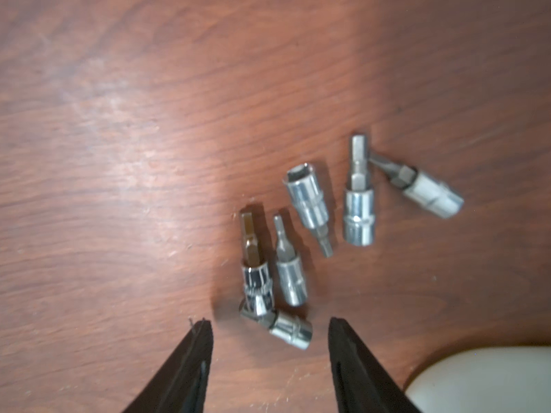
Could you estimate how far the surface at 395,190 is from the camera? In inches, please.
about 3.3 in

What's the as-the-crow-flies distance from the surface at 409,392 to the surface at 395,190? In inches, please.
about 4.2 in

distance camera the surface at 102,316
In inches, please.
about 4.0 in

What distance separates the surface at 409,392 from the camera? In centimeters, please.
about 12.4 cm

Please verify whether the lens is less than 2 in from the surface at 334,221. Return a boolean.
false

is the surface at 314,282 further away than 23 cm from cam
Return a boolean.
false

